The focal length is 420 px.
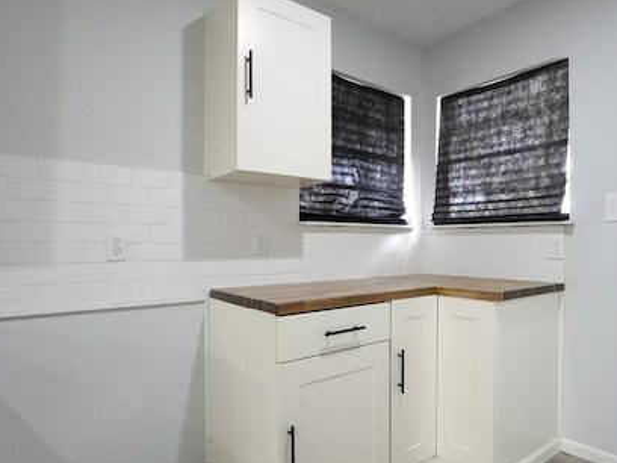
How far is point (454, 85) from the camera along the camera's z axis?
8.59ft

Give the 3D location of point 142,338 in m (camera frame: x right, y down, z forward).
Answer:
(-0.66, 0.44, 1.83)

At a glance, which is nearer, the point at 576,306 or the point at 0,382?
the point at 0,382

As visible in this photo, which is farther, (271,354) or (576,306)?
(576,306)

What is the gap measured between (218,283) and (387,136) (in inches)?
56.4

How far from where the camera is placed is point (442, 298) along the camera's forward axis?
189 cm

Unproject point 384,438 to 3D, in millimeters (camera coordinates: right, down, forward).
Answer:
(325, 864, 1708)

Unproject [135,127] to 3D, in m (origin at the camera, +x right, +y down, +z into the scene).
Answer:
(-0.69, -0.42, 1.87)

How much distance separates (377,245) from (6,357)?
1.76m

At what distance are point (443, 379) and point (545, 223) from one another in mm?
968

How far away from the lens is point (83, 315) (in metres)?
1.73

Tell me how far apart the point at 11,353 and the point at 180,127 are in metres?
1.05

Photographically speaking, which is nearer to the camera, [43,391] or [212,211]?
[43,391]

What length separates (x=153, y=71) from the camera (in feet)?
6.28

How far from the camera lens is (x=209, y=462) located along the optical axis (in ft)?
6.40

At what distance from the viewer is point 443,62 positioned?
8.88ft

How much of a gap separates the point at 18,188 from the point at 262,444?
124 cm

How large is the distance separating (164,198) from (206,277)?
38 cm

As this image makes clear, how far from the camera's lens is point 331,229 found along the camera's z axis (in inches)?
92.7

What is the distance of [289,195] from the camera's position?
2215 millimetres

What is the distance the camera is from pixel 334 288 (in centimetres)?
193
